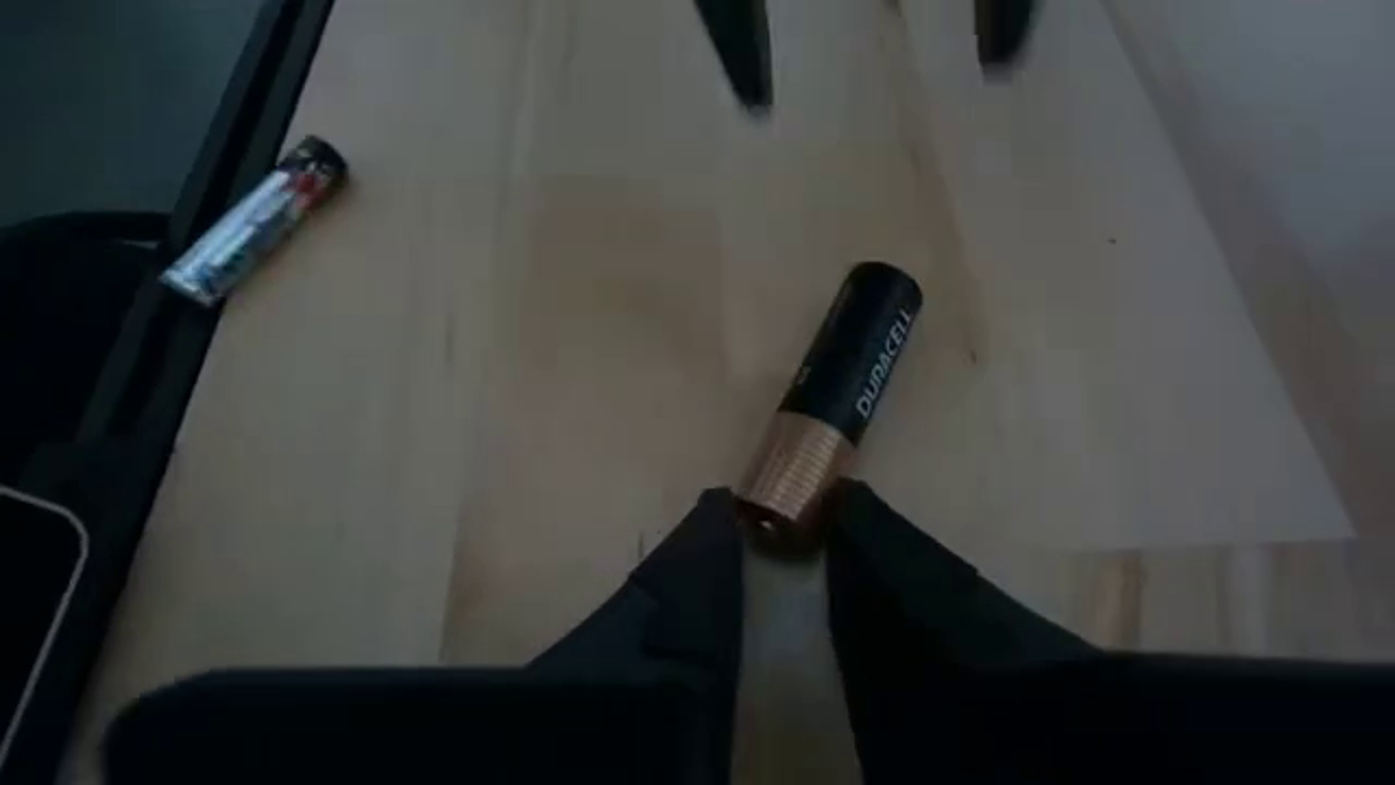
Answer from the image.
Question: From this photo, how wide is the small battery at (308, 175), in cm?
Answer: 1.0 cm

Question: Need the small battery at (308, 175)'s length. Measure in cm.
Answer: 4.2 cm

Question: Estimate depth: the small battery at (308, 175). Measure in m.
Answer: 0.145 m

